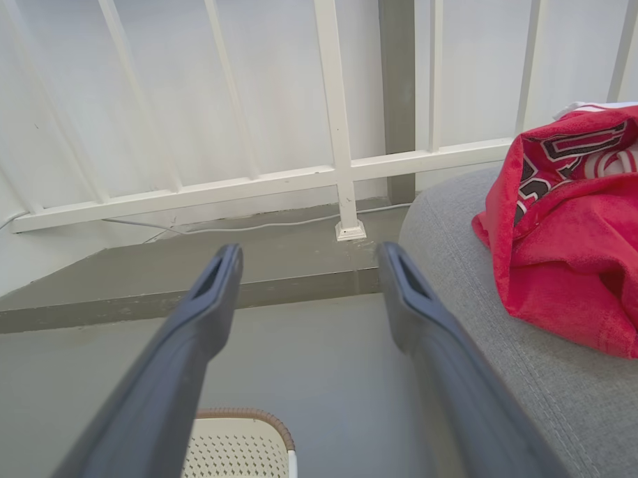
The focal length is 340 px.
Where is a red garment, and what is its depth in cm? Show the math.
Pixel: (574, 228)
Edge pixels: (567, 339), (614, 108)
Span in the image = √((614 − 567)² + (339 − 108)²) = 236 px
True span ≈ 16.3 cm
Depth = focal length × true span ÷ span in the image = 340 × 16.3 ÷ 236 = 23.5 cm
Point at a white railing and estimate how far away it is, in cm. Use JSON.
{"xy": [348, 170], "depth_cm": 77.8}
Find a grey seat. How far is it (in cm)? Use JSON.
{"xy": [636, 417], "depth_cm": 18.7}
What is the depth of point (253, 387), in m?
0.63
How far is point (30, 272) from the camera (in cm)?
93.1
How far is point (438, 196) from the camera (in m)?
0.46
